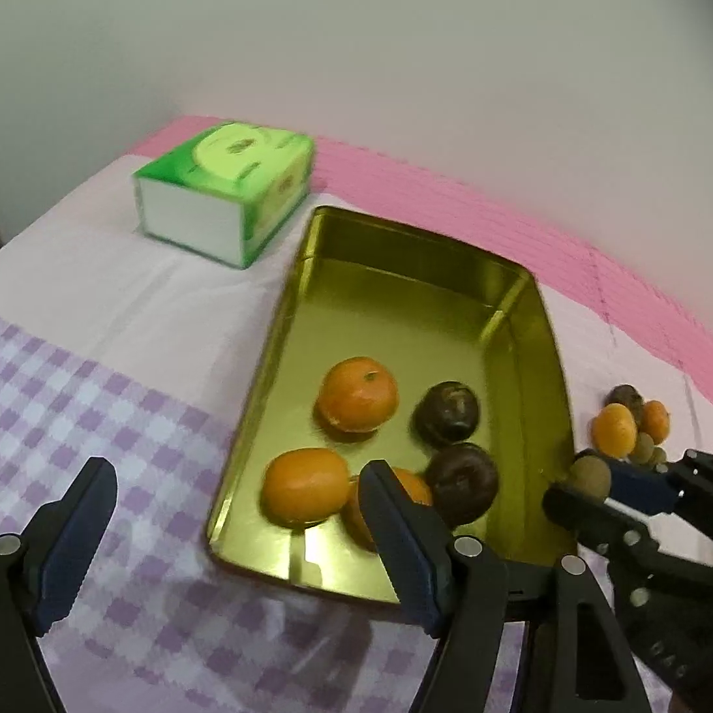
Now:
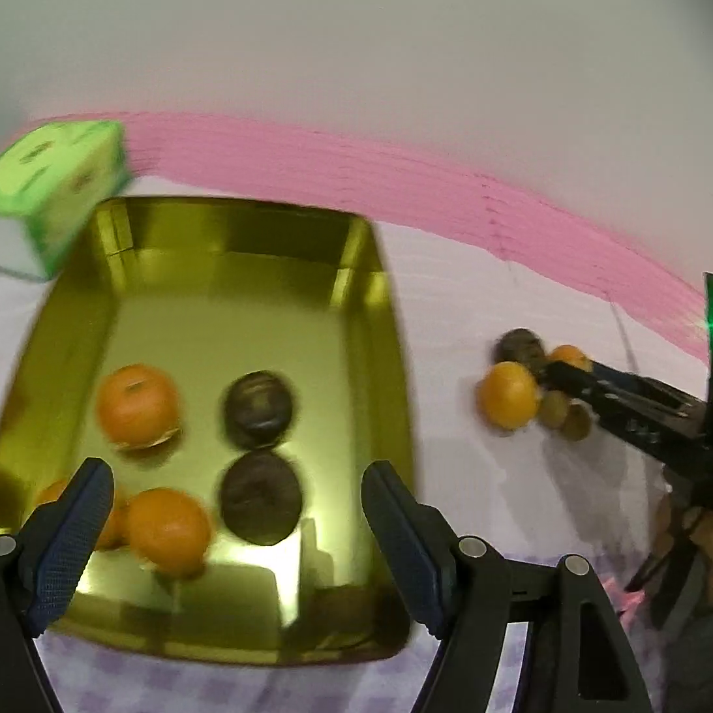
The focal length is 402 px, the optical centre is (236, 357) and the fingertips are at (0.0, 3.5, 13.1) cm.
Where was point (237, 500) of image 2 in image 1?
[447, 482]
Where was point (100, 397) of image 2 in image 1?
[332, 380]
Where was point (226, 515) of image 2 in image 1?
[434, 494]
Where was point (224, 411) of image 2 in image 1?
[415, 412]
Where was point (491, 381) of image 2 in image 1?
[603, 419]
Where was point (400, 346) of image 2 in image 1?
[560, 375]
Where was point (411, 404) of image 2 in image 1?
[573, 425]
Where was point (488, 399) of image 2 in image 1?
[600, 433]
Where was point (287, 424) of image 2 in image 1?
[474, 428]
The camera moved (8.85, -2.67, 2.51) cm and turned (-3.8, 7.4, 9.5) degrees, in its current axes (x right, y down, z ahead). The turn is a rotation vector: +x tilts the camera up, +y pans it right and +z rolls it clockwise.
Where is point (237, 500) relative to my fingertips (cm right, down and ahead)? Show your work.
Same point in image 1: (447, 482)
Lens distortion: too large to triangulate
Estimated depth ≈ 16.2 cm
Right of the camera ≈ 0.1 cm
Down from the camera ≈ 6.0 cm
Offset = (right, down, depth) − fingertips = (0.1, 6.0, 16.2) − (0.0, 3.5, 13.1) = (0.1, 2.5, 3.1) cm
Would closing now pinch that exact spot? no
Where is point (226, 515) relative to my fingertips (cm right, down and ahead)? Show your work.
Same point in image 1: (434, 494)
Lens distortion: too large to triangulate
Estimated depth ≈ 16.4 cm
Right of the camera ≈ -0.4 cm
Down from the camera ≈ 6.8 cm
Offset = (right, down, depth) − fingertips = (-0.4, 6.8, 16.4) − (0.0, 3.5, 13.1) = (-0.4, 3.3, 3.3) cm
Would closing now pinch that exact spot? no
